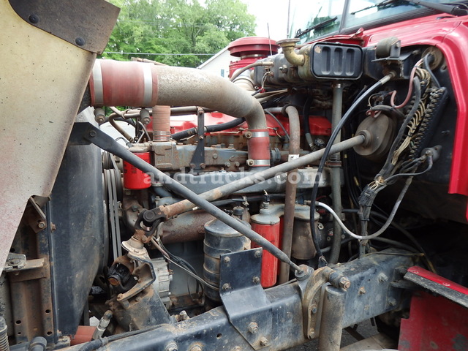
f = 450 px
[request] What's the biggest dimension of the hose clamp at x=148, y=85? [feet]
[reply] 0.4 ft
[request] What's the biggest dimension of the metal canister at x=218, y=248? [feet]
[reply] 1.0 ft
[request] What's the biggest dimension of the red cylindrical filter at x=273, y=236? [feet]
[reply] 1.0 ft
[request] For my lab report, what is the width of the red cylindrical filter at x=273, y=236? [feet]
[reply] 0.4 ft
[request] What is the direct line distance between the red cylindrical filter at x=273, y=236 and the black wire at x=322, y=167? [feet]
[reply] 1.1 ft
[request] Planning a pinch grasp on the air intake pipe at x=180, y=94: how wide is it? [feet]
[reply] 0.4 ft
[request] Please work out how wide the metal canister at x=218, y=248 is. [feet]
[reply] 0.5 ft
